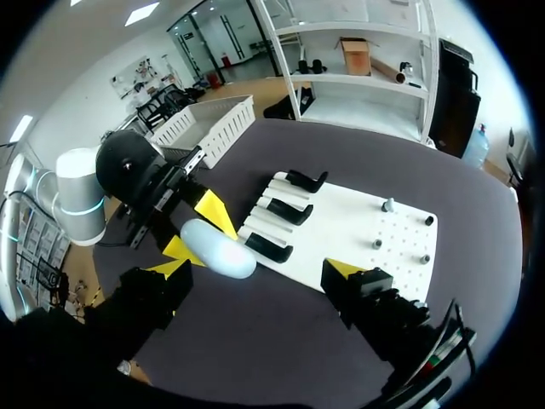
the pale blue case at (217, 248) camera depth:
10.5 cm
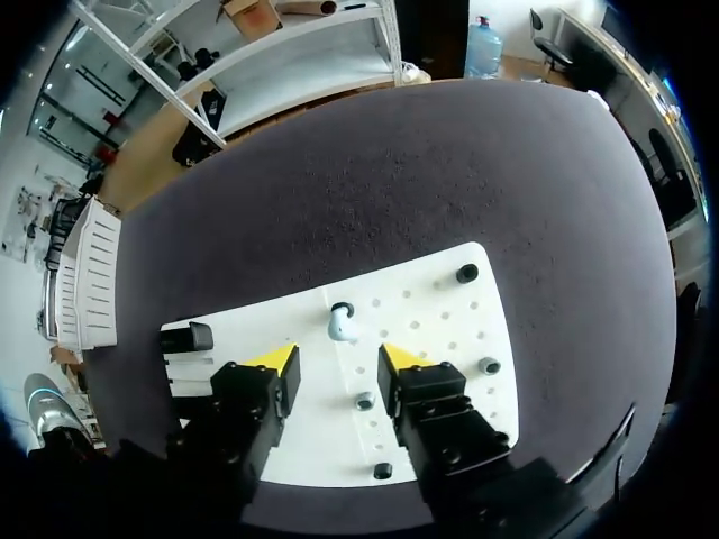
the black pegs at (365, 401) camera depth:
12.8 cm
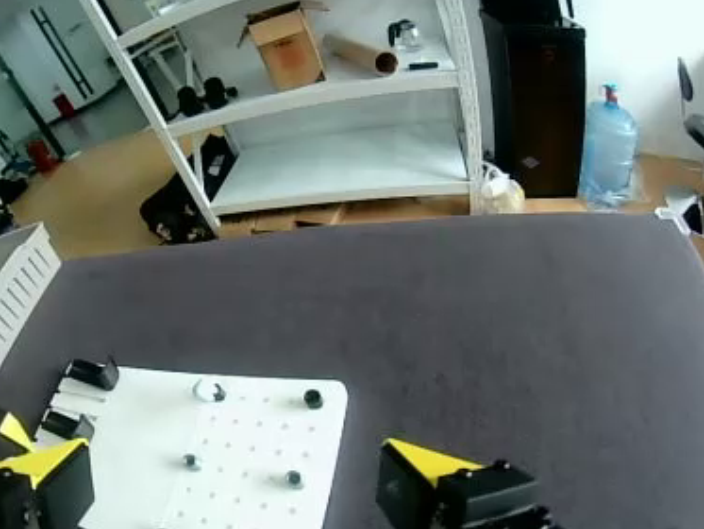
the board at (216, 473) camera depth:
24.4 cm
